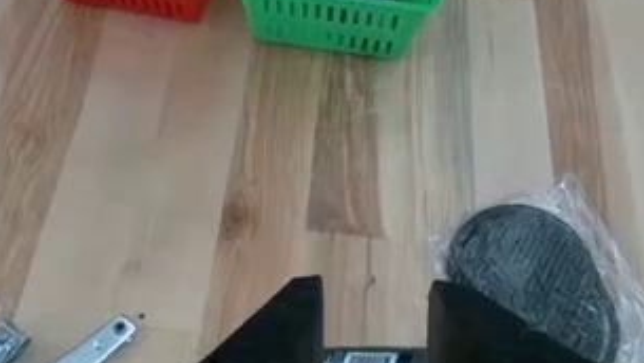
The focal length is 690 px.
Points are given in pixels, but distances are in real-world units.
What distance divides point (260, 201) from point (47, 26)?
0.579ft

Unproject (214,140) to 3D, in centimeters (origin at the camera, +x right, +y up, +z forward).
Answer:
(-5.9, 2.2, 37.4)

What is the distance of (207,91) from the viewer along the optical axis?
391mm

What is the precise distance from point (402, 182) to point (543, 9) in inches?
6.58

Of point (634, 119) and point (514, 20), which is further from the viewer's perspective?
point (514, 20)

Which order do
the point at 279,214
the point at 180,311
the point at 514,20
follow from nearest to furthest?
the point at 180,311 → the point at 279,214 → the point at 514,20

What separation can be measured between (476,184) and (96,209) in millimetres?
199

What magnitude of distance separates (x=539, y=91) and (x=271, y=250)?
0.616ft

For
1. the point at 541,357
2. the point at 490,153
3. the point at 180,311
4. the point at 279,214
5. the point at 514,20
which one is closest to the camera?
the point at 541,357

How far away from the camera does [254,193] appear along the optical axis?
358mm

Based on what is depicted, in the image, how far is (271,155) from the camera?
372mm

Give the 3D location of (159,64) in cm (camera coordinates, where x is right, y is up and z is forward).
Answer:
(-9.5, 6.8, 39.9)

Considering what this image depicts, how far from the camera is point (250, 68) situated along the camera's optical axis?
0.401 metres

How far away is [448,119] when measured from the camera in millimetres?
391

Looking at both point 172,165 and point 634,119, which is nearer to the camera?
point 172,165

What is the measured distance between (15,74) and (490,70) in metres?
0.277

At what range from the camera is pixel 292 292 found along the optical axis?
9.8 centimetres

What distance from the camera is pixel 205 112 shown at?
383mm

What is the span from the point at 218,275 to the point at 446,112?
0.525ft

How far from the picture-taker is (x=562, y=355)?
0.077m

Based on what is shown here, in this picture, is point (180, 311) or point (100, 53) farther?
point (100, 53)

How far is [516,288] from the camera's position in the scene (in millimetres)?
327

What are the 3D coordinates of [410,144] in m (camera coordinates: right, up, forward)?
(0.049, 0.020, 0.381)
